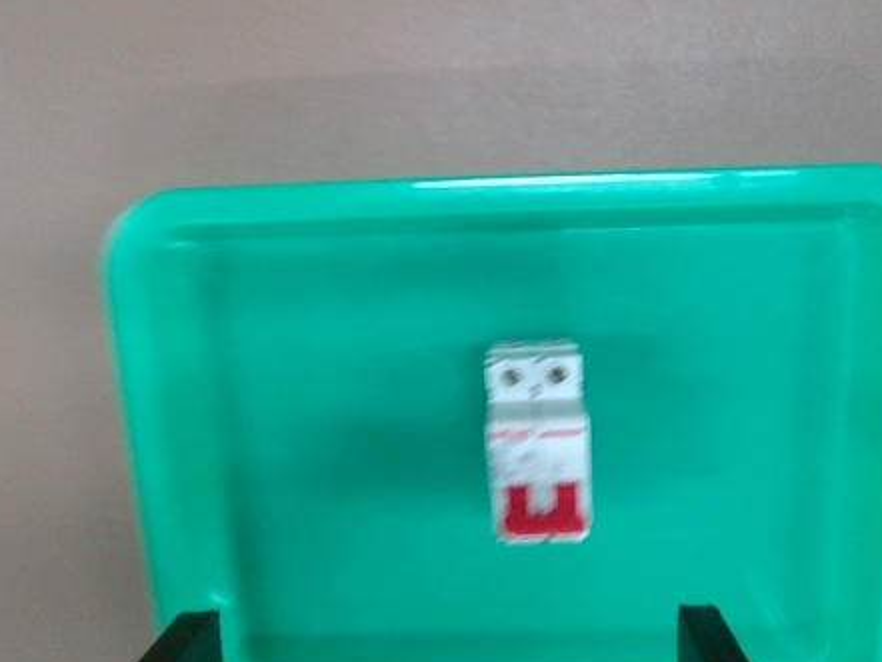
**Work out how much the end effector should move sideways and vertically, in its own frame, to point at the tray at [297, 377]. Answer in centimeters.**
left by 7.8, up by 2.2

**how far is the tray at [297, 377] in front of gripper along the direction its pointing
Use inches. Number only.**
7.2

